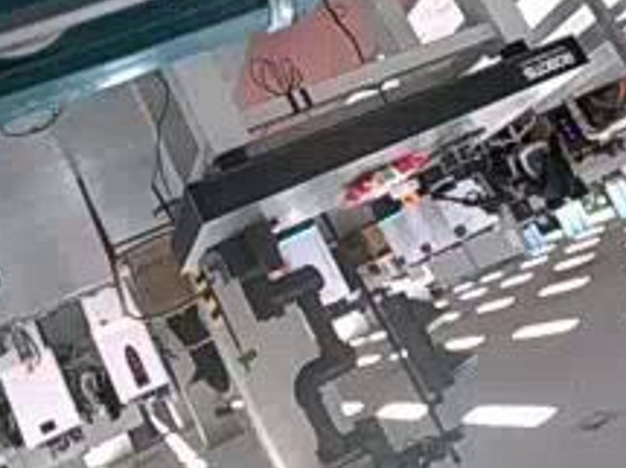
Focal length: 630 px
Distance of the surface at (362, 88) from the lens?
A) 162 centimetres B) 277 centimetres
A

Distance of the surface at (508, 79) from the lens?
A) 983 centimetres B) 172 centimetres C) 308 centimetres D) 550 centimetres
B

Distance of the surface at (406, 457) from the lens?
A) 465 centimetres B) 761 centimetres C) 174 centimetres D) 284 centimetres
C

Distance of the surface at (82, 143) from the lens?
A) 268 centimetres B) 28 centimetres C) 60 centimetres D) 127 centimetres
A

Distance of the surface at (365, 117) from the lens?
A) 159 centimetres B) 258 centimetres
A

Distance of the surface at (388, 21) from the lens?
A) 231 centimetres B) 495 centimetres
A

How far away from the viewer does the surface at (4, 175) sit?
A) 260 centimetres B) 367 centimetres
A

